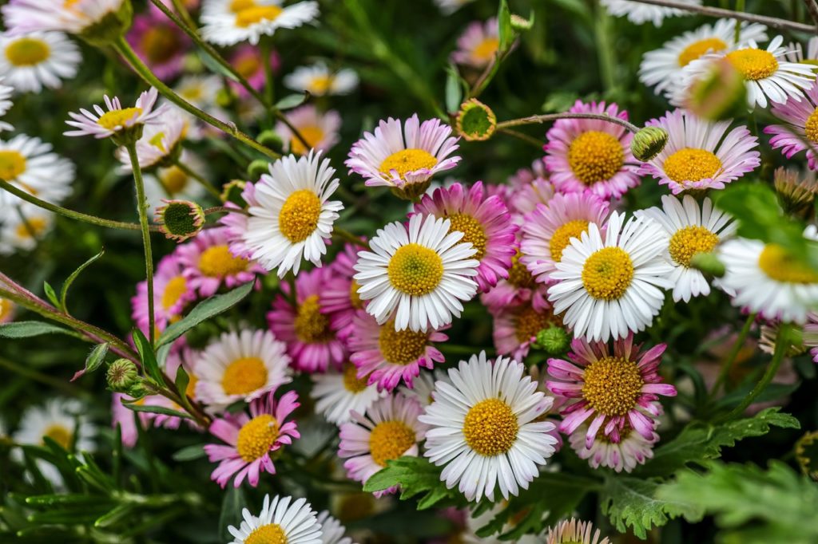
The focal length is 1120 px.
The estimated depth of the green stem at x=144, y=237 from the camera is 162mm.
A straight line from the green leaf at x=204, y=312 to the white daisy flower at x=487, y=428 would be 47mm long.
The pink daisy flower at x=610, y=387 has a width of 18mm.
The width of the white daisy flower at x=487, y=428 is 22mm.
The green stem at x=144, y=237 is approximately 1mm in width.
